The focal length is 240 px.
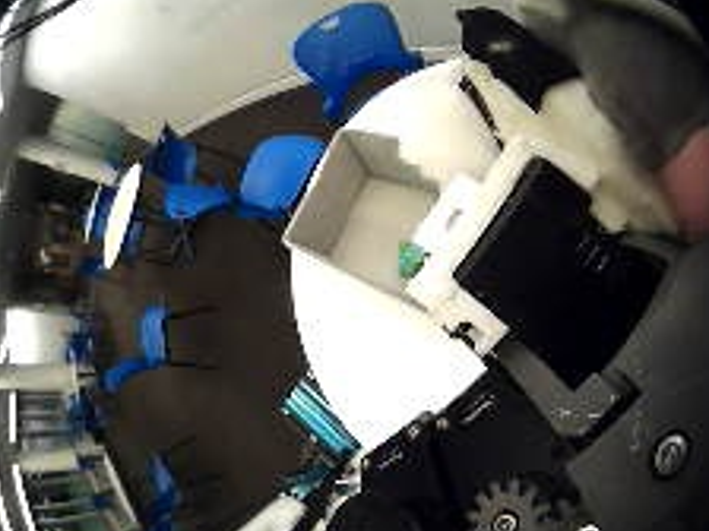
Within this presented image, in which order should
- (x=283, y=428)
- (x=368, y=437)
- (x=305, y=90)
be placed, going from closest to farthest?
(x=368, y=437), (x=283, y=428), (x=305, y=90)

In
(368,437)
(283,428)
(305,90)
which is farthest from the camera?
(305,90)

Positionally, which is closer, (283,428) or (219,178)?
(283,428)

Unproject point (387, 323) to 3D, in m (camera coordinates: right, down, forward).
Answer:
(0.066, 0.115, 0.456)

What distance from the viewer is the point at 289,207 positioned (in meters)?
1.04

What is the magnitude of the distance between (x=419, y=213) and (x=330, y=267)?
229mm

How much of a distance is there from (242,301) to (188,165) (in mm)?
1142

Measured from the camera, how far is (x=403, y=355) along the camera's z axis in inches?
16.93

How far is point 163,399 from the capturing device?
1.97m

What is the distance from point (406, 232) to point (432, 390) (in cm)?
30.9

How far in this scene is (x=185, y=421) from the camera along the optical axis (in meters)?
1.77

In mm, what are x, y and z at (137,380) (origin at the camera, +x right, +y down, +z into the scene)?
(-3041, 1554, 2286)

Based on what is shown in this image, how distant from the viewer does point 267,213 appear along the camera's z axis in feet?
3.09

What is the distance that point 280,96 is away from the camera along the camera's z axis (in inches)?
92.26

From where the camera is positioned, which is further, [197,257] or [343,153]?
[197,257]

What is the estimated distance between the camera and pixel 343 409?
0.45 meters

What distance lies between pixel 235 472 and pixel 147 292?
2.52 m

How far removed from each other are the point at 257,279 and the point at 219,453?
164.8cm

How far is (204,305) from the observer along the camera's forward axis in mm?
1953

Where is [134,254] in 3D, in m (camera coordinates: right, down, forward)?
(-2.455, -0.182, 2.034)

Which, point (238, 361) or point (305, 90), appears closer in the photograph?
point (238, 361)

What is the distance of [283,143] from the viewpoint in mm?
1169

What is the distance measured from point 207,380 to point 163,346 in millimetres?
635
